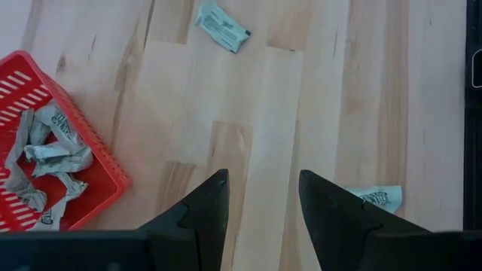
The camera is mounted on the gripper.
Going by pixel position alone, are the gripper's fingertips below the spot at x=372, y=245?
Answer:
No.
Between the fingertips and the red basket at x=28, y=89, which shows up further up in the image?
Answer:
In the image, the red basket at x=28, y=89 appears further up.
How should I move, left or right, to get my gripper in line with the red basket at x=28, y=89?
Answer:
Left, no doubt.
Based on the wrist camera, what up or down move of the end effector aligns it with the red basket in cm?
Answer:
Offset is 2.1 cm up.
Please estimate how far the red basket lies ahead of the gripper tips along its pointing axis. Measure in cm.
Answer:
Around 13.4 cm forward.
